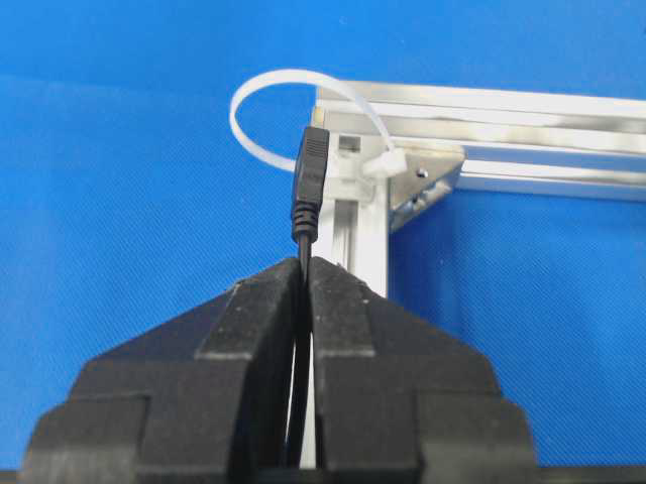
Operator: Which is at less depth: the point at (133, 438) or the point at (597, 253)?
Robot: point at (133, 438)
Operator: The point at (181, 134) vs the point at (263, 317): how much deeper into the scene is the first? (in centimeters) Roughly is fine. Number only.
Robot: 18
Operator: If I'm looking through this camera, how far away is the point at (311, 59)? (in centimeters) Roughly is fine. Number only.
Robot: 31
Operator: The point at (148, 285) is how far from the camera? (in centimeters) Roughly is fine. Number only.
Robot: 24
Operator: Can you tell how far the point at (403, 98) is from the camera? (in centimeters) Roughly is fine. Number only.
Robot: 26
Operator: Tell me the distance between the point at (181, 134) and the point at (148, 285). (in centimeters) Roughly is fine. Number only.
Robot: 8
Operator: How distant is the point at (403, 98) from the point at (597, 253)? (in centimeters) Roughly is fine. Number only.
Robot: 10
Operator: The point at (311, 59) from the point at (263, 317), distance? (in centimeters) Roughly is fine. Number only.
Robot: 23
